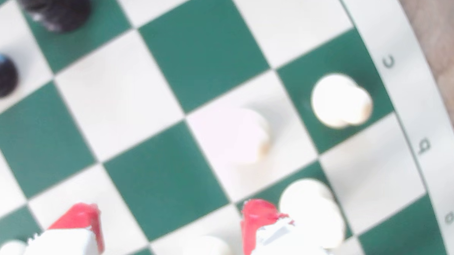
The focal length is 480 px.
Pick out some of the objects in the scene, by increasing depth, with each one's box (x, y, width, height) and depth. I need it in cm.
- white chess piece: [206, 108, 65, 57]; 14.9 cm
- white chess piece: [279, 179, 67, 70]; 15.1 cm
- white chess piece: [311, 74, 62, 54]; 15.1 cm

